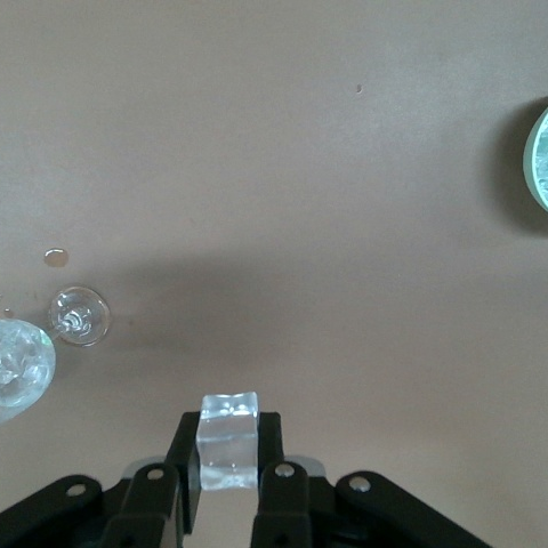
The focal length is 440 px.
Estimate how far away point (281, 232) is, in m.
0.456
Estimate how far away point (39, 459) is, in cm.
53.2
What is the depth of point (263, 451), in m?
0.130
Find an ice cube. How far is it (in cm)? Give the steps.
Location: (230, 438)
Opposite edges: (227, 395), (227, 488)
Span in the image = 488 - 395 = 93 px
True span ~ 3.2 cm
Depth = focal length * true span / span in the image = 440 * 3.2 / 93 = 15.1 cm
